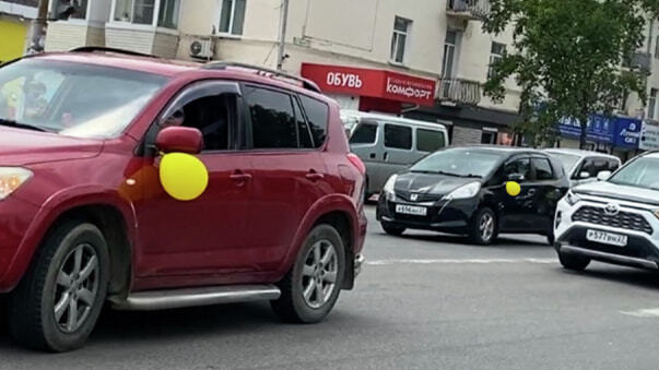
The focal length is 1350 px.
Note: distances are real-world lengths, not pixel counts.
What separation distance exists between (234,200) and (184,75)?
844 millimetres

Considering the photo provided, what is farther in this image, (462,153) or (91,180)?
(462,153)

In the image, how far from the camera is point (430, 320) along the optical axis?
433 inches

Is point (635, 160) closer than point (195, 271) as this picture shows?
No

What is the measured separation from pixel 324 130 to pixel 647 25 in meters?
54.5

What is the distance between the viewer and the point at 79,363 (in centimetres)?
743

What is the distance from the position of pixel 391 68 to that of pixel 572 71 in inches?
275

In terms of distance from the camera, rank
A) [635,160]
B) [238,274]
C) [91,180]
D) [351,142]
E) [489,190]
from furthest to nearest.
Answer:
[351,142] → [489,190] → [635,160] → [238,274] → [91,180]

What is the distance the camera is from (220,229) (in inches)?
335

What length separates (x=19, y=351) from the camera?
7504mm

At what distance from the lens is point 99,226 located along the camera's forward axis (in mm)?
7674

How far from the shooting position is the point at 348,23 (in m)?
44.5

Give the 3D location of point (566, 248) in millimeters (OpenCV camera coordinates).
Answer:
(3011, 807, 16998)

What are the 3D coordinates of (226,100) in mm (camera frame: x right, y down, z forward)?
(-662, -546, 8769)

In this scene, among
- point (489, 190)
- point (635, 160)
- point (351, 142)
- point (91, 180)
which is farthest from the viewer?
point (351, 142)

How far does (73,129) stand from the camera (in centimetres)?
782

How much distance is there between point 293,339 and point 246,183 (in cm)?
120

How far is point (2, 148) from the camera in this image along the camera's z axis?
7194 millimetres

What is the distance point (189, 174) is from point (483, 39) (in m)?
44.5

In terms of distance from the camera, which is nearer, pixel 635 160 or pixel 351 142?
pixel 635 160

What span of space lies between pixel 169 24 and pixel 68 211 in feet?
124

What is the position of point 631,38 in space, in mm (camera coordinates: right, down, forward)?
(9816, -4765, 43243)

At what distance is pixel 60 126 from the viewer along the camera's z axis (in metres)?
7.87
